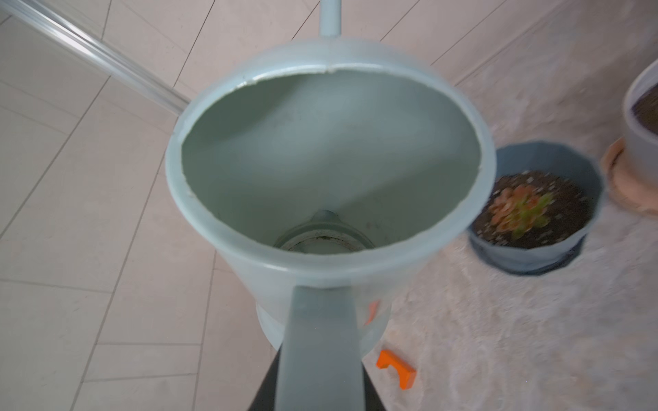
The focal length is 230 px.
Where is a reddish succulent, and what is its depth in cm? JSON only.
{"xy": [517, 209], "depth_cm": 29.7}
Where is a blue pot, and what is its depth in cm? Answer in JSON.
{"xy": [549, 157], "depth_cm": 29.2}
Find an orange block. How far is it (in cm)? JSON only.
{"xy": [387, 360], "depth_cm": 40.8}
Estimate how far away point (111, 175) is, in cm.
36.3
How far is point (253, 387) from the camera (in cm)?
38.0
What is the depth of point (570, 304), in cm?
30.4
